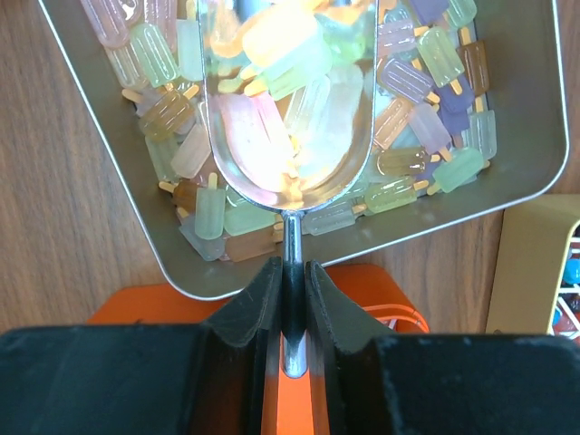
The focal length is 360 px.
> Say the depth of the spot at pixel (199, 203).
Around 19.1 centimetres.
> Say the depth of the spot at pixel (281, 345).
Around 12.3 centimetres.
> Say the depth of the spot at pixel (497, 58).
Around 17.7 centimetres.
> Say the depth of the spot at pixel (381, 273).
Around 21.0 centimetres.
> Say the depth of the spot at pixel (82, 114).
Around 18.7 centimetres.
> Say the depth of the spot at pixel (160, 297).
Around 19.9 centimetres.
